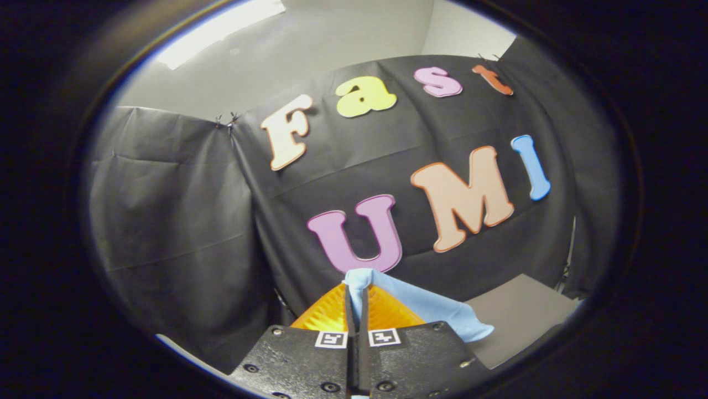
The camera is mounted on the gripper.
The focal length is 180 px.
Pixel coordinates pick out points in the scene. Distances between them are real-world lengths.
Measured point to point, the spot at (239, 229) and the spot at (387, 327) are 64.3cm apart.
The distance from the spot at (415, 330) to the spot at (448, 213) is 50.1cm.
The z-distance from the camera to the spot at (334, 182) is 55.1cm.
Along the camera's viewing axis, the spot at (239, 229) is 54.5cm out.
